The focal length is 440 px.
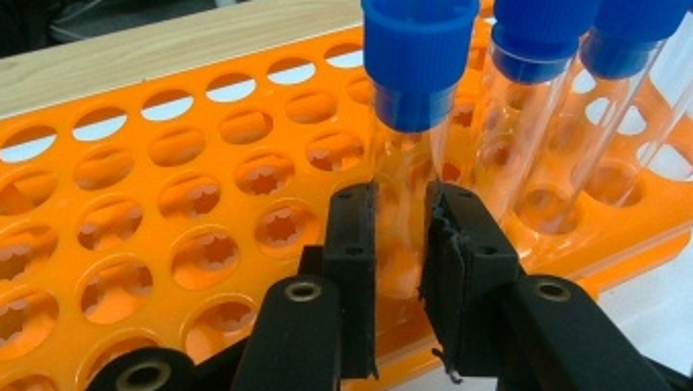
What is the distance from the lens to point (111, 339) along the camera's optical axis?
0.105 meters

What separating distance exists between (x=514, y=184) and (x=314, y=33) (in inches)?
9.73

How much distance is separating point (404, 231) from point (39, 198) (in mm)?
124

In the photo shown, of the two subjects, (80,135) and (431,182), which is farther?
(80,135)

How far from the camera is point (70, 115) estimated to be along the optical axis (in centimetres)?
15.4

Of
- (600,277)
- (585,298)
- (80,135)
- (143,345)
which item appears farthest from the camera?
(80,135)

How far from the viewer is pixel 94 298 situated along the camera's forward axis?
4.52 inches

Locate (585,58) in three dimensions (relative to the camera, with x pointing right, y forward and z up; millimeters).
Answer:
(42, 77, 24)

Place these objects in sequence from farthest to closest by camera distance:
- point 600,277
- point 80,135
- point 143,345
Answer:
point 80,135, point 600,277, point 143,345

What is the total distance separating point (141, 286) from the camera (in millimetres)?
118

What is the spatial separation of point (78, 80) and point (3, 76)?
2.04 inches

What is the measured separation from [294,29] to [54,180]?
0.683 ft

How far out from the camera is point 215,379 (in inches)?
2.58

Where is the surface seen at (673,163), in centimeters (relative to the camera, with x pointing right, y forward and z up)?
(9.6, 12.7, 0.9)

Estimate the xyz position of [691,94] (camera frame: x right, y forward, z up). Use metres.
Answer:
(0.080, 0.100, 0.023)

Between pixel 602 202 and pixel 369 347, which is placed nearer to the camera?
pixel 369 347

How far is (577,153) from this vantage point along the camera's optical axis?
8.7cm

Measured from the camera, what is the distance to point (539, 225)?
0.333 ft

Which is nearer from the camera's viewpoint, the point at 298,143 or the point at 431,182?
the point at 431,182

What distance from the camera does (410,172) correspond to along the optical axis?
0.237 feet

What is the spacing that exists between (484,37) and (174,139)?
4.79 inches

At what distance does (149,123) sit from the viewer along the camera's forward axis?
15.0 cm
